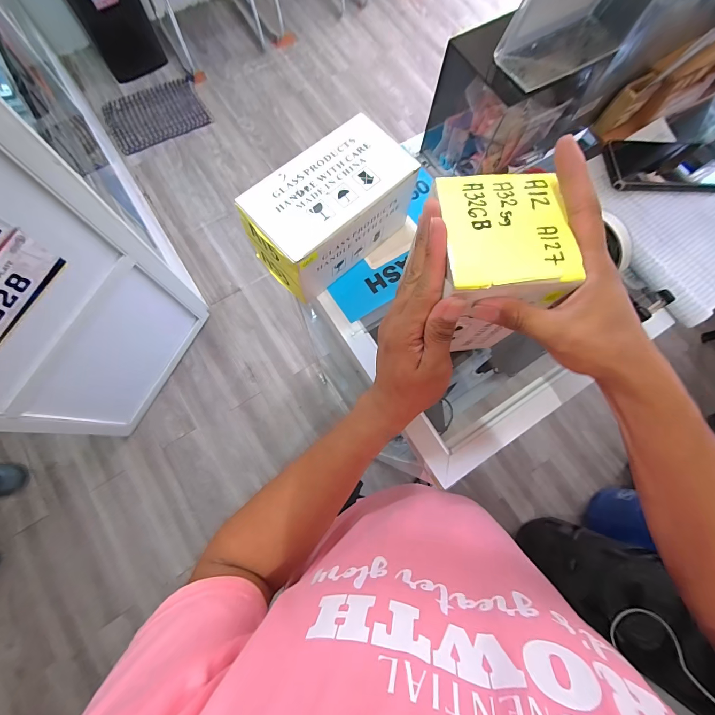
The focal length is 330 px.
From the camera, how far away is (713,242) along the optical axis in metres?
0.428

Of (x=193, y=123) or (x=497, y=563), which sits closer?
(x=497, y=563)

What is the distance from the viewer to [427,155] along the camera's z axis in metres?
0.448

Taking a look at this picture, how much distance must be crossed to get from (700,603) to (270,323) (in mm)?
1416

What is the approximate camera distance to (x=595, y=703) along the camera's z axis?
0.168 metres

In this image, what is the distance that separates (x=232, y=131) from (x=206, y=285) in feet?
2.788

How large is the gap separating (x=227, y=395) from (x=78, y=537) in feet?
2.301

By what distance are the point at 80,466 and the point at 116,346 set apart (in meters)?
0.554

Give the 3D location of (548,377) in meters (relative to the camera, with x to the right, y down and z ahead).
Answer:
(0.227, 0.024, 0.390)

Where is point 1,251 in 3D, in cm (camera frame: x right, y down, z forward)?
(-73.2, -21.8, 67.4)

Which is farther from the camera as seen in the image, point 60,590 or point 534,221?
point 60,590

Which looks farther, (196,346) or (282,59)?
(282,59)

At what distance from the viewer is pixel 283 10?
71.13 inches

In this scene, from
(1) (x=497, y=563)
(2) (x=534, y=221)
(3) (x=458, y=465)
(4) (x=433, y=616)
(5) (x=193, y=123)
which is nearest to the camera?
(4) (x=433, y=616)

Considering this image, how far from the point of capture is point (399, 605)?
215 mm

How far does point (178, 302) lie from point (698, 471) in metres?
1.416

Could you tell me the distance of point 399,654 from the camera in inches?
7.19

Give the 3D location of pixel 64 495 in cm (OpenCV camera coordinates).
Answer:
(-108.3, 51.0, 121.3)

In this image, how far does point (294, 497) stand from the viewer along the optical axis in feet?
1.051

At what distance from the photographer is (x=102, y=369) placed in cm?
107.3

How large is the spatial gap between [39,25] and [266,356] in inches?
76.48

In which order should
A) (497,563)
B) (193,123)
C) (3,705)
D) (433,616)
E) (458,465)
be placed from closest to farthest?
(433,616), (497,563), (458,465), (3,705), (193,123)

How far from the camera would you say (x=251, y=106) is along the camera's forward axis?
1.708 m
